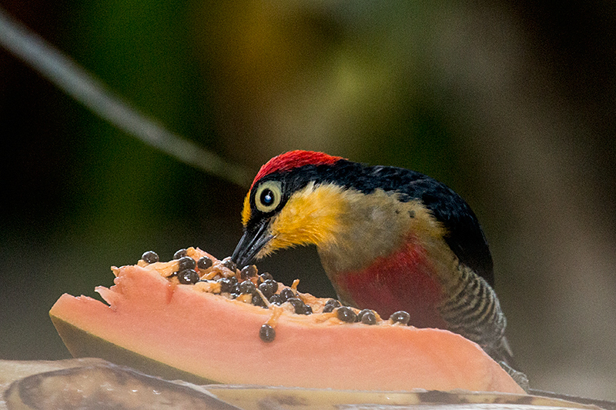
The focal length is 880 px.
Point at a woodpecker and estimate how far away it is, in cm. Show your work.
Position in the image: (379, 241)
Opposite edges: (255, 178), (504, 317)
Apparent size = √((504 − 255)² + (317 − 178)²) = 285 px
Physical size ≈ 10.1 cm
Depth = focal length × physical size ÷ apparent size = 880 × 10.1 ÷ 285 = 31.2 cm
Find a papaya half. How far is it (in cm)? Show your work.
Position in the image: (261, 332)
Opposite edges: (53, 305), (511, 378)
Apparent size = √((511 − 53)² + (378 − 305)²) = 464 px
Physical size ≈ 12.8 cm
Depth = focal length × physical size ÷ apparent size = 880 × 12.8 ÷ 464 = 24.3 cm
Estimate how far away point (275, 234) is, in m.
0.296
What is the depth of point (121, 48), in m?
0.345
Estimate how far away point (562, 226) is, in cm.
35.8
